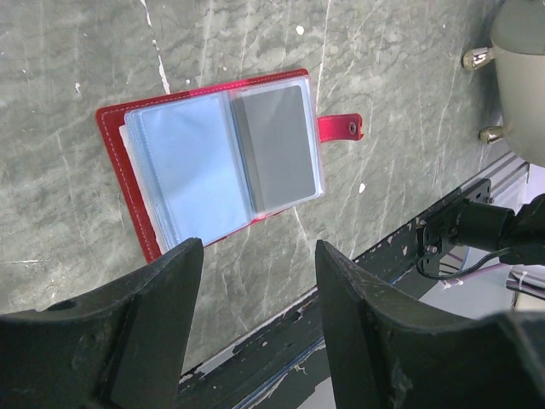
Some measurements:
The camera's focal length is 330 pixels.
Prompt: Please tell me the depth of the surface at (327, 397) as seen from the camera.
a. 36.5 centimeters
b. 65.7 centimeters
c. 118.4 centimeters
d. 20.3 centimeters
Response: a. 36.5 centimeters

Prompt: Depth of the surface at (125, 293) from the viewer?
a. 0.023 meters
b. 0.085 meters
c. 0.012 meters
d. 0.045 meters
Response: b. 0.085 meters

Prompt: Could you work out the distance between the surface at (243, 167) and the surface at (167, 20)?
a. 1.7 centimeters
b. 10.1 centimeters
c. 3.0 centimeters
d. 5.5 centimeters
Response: b. 10.1 centimeters

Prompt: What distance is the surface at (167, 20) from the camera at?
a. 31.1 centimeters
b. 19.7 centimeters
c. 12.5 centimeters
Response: b. 19.7 centimeters

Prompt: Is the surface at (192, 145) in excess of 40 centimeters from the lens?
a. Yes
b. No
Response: b. No

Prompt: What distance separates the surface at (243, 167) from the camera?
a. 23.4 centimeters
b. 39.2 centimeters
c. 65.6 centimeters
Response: a. 23.4 centimeters

